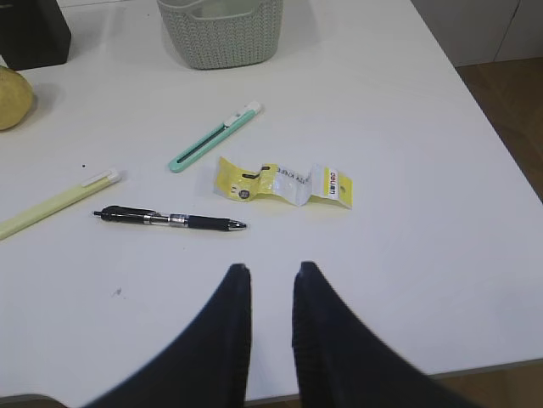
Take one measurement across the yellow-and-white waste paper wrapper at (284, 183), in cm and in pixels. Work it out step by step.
Physical span: about 13.1 cm
Edges: (216, 178), (351, 188)
Span in pixels = sqrt((351 - 216)^2 + (188 - 178)^2) = 135 px
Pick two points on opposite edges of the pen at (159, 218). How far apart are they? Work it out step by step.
Physical span: about 14.1 cm
Edges: (97, 211), (243, 228)
Span in pixels = sqrt((243 - 97)^2 + (228 - 211)^2) = 147 px
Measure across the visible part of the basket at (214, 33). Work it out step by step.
Physical span: about 13.3 cm
Edges: (169, 34), (279, 34)
Span in pixels = 279 - 169 = 110 px
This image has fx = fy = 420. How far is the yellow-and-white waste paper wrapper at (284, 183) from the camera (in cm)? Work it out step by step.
Depth = focal length * physical span / span in pixels = 420 * 13.1 / 135 = 40.8 cm
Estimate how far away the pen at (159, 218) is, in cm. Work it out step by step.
Depth = focal length * physical span / span in pixels = 420 * 14.1 / 147 = 40.3 cm
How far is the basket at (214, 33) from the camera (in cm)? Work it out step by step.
Depth = focal length * physical span / span in pixels = 420 * 13.3 / 110 = 50.8 cm
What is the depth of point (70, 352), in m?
0.325
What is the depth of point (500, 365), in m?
0.305
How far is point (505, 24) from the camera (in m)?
1.499
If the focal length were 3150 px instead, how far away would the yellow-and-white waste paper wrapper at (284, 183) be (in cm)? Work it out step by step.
Depth = focal length * physical span / span in pixels = 3150 * 13.1 / 135 = 305.7 cm
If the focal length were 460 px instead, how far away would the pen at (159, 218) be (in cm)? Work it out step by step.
Depth = focal length * physical span / span in pixels = 460 * 14.1 / 147 = 44.1 cm
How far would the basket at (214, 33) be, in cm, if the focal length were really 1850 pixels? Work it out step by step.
Depth = focal length * physical span / span in pixels = 1850 * 13.3 / 110 = 223.7 cm
